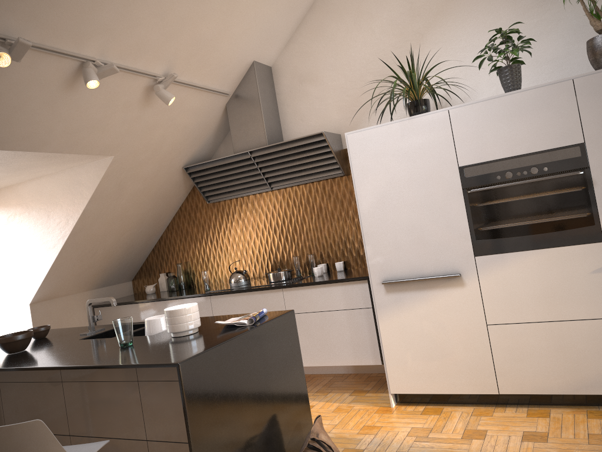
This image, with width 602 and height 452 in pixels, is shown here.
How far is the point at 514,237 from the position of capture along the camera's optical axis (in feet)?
10.8

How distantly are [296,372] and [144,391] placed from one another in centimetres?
81

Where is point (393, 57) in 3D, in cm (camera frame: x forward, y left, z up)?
(441, -78, 123)

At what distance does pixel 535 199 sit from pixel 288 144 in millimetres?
2098

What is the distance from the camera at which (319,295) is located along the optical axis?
13.6 feet

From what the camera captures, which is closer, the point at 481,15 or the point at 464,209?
the point at 464,209

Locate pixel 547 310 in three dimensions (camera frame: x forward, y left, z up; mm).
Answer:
(3224, -1526, -659)

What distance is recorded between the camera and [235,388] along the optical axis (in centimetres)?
243

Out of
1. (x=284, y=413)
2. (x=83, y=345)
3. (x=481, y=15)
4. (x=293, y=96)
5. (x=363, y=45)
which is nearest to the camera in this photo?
(x=284, y=413)

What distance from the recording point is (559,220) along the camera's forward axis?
3.17m

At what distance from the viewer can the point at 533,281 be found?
10.7ft

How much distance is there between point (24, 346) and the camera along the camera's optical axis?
3132 mm

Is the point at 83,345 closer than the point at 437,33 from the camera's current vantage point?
Yes

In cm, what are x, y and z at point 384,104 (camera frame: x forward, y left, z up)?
(446, -72, 85)

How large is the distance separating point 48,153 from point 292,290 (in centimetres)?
211

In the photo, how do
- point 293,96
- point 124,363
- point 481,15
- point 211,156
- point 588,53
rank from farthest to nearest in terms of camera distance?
point 211,156 > point 293,96 > point 481,15 > point 588,53 > point 124,363

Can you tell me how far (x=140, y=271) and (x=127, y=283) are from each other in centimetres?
21

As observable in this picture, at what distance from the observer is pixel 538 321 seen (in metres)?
3.25

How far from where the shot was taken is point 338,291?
13.4 feet

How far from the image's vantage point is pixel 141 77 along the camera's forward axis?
3.84 meters

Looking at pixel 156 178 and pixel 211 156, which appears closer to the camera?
pixel 156 178

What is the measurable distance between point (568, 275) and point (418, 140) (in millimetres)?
1261

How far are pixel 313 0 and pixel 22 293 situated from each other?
3808 mm
